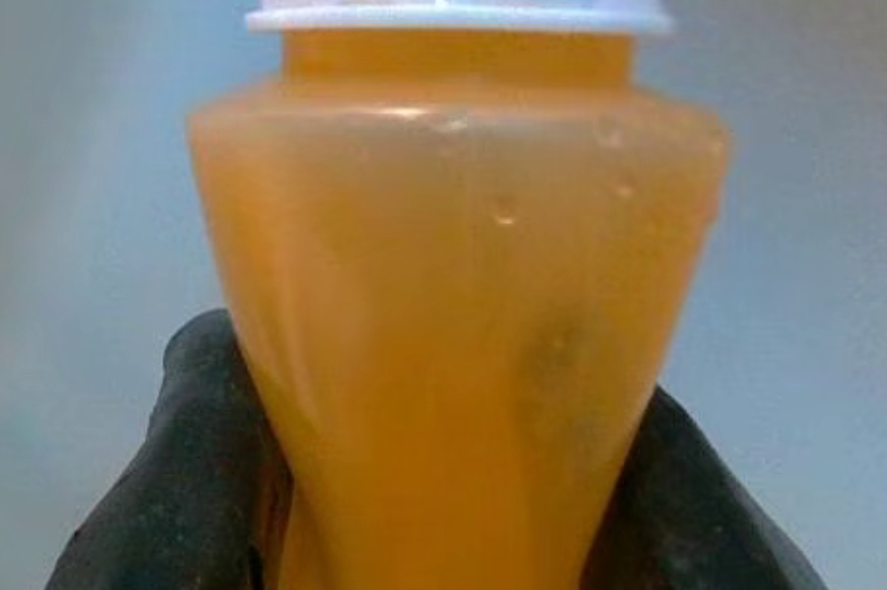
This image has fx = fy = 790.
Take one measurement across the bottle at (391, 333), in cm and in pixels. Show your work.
Real span: about 3.6 cm
Edge pixels: (238, 333), (670, 333)
Apparent span = 670 - 238 = 432 px
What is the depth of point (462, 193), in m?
0.055
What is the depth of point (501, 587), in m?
0.065
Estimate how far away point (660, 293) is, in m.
0.063
